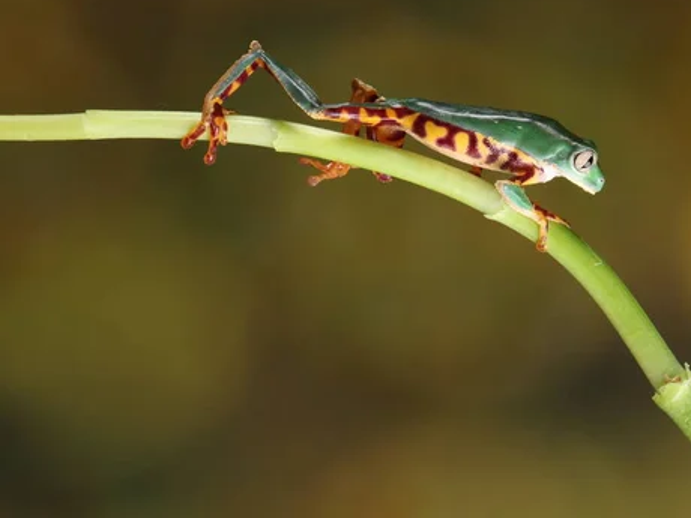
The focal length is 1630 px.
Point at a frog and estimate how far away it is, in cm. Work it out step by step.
Position in the image: (431, 128)
Edges: (209, 92), (603, 176)
Span in pixels = √((603 − 209)² + (176 − 92)²) = 403 px
Real span ≈ 8.0 cm
Distance = focal length × real span ÷ span in pixels = 1630 × 8.0 ÷ 403 = 32.4 cm
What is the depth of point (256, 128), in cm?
28.0
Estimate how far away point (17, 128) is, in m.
0.266
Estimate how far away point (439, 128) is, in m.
0.321
